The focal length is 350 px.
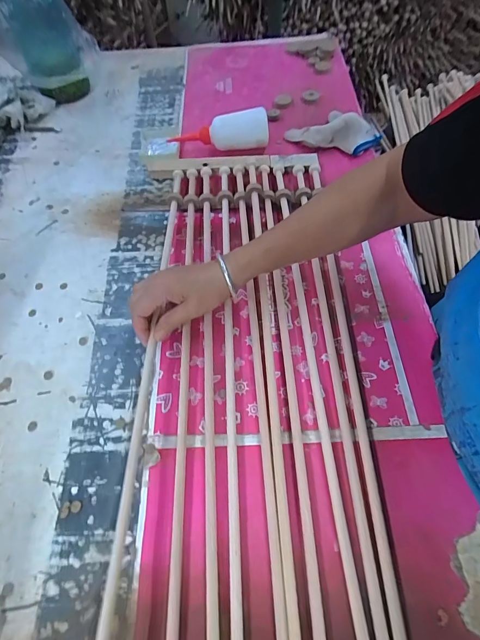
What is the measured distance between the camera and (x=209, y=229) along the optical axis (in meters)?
0.537

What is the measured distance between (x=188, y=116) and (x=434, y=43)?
4.000ft

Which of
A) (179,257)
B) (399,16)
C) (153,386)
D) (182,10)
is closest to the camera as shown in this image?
(153,386)

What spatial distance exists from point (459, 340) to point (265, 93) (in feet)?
2.208

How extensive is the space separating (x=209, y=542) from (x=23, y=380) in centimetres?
29.6

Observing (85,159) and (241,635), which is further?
(85,159)

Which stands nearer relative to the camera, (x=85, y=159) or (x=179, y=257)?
(x=179, y=257)

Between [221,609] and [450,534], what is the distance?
22.7cm

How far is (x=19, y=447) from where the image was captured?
39.5cm

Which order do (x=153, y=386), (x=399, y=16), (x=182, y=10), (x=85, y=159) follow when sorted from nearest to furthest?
(x=153, y=386)
(x=85, y=159)
(x=399, y=16)
(x=182, y=10)

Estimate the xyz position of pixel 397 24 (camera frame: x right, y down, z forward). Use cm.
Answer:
(57.6, -108.3, 127.1)

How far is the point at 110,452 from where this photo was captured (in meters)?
0.387

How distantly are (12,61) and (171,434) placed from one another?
0.771 m

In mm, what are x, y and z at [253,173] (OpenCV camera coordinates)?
(22, -244, 575)

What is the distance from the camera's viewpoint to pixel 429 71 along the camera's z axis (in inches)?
54.13

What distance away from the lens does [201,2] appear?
122.6cm

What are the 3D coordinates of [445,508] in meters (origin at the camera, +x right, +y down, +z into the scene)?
(0.204, 0.187, 0.344)

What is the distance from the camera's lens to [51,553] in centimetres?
34.2

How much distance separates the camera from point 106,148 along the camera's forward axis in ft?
2.155

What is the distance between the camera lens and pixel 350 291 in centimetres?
47.4

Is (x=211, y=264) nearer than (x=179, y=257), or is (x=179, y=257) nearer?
(x=211, y=264)

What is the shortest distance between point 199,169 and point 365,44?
47.15 inches

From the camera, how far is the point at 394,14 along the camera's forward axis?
1244 mm
